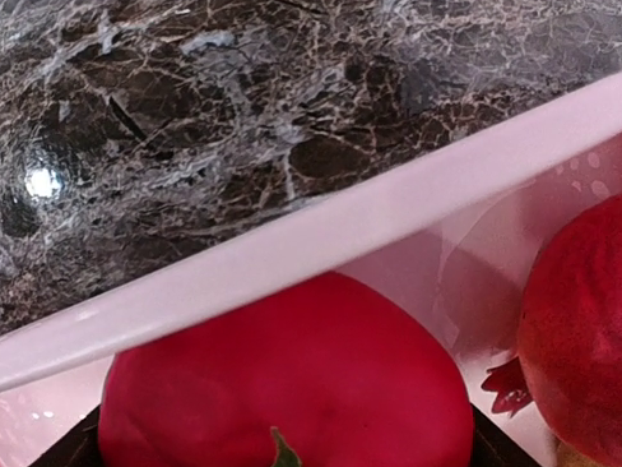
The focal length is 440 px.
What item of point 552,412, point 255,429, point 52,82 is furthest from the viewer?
point 52,82

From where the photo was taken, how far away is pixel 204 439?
2.58 inches

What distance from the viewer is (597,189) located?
12.2 centimetres

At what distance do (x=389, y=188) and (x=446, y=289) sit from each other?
0.096 meters

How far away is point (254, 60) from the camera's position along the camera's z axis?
113 millimetres

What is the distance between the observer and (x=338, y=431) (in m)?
0.066

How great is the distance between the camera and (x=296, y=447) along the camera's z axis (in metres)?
0.065

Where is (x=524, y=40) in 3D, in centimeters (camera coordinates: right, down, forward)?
(6.7, -5.8, 11.4)

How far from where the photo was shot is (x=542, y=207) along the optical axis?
12.2 centimetres

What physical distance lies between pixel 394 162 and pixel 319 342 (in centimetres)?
6.6

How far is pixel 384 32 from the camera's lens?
0.370 ft

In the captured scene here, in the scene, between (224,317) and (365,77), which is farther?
(365,77)

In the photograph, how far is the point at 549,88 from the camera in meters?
0.117

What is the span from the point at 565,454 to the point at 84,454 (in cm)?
14.4

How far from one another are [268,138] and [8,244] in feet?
0.303

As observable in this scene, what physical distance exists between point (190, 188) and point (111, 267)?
35 millimetres

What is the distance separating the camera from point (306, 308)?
72 mm

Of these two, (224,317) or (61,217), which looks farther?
(61,217)

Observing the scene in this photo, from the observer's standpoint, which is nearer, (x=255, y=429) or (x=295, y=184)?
(x=255, y=429)

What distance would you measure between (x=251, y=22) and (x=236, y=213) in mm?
54

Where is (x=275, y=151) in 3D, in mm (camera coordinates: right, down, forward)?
(-10, -22, 118)

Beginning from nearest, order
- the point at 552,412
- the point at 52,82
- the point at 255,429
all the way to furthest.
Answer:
1. the point at 255,429
2. the point at 552,412
3. the point at 52,82

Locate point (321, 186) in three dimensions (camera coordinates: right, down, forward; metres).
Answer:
(0.003, -0.013, 0.120)
